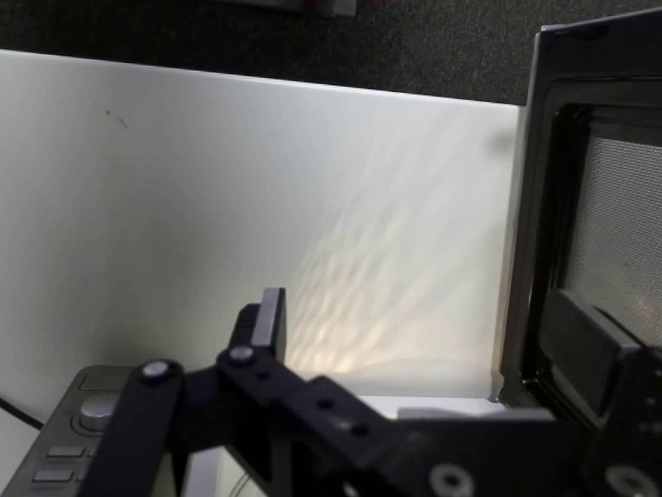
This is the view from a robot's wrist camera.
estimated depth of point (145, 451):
83 mm
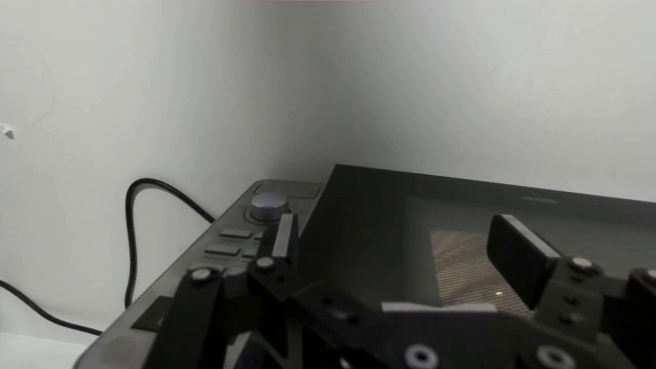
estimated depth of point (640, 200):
316 mm
